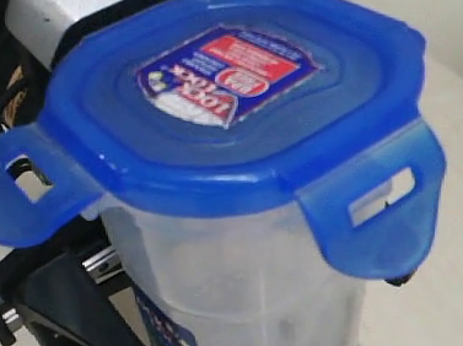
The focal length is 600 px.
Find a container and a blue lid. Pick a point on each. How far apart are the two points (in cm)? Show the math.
Container: pixel (236, 129), depth ≈ 12.6 cm
Blue lid: pixel (214, 104), depth ≈ 13.4 cm
Gap in the image plane ≈ 0.8 cm
Depth gap = 13.4 - 12.6 = 0.8 cm
Distance = √(gap in the image plane² + depth gap²) = √(0.8² + 0.8²) = 1.1 cm
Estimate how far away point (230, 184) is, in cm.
11.6
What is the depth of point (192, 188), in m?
0.117
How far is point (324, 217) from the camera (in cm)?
11.6
